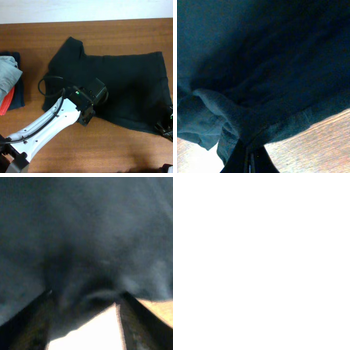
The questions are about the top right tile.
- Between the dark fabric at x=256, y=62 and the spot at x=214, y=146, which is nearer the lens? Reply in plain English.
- The dark fabric at x=256, y=62, it seems.
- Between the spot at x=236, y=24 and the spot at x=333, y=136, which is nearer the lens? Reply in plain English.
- The spot at x=236, y=24, it seems.
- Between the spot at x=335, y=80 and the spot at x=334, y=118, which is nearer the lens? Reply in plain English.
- The spot at x=335, y=80, it seems.
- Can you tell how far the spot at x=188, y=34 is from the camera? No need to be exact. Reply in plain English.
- That's 17 cm.
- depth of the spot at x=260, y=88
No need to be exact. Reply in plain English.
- About 17 cm from the camera.
